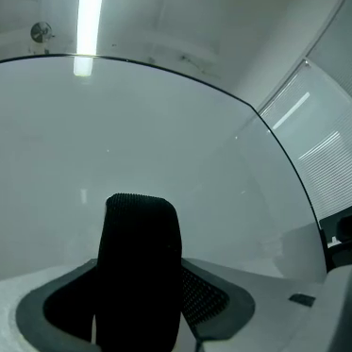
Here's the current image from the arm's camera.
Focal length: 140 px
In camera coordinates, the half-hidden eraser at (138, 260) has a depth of 9 centimeters.
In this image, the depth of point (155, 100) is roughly 24 centimeters.
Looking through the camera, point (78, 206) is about 9 centimeters away.
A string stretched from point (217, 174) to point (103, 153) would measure 15 centimeters.
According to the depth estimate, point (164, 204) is 11 centimeters from the camera.
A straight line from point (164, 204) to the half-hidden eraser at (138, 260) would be 5 centimeters long.
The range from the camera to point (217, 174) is 20 centimeters.
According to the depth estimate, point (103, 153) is 13 centimeters from the camera.
